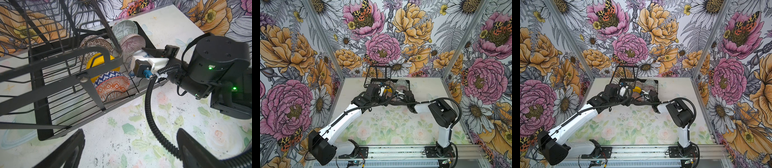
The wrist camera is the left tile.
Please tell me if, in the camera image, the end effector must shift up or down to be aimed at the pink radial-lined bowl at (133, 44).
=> up
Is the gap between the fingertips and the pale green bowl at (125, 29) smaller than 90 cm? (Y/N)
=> Y
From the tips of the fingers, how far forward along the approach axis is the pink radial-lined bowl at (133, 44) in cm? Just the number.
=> 34.8
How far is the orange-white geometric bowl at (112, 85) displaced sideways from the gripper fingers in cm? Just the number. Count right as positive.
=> -6.4
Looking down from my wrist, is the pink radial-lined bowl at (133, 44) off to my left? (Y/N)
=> N
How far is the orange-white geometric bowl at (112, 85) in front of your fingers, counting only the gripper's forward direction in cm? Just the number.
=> 23.4
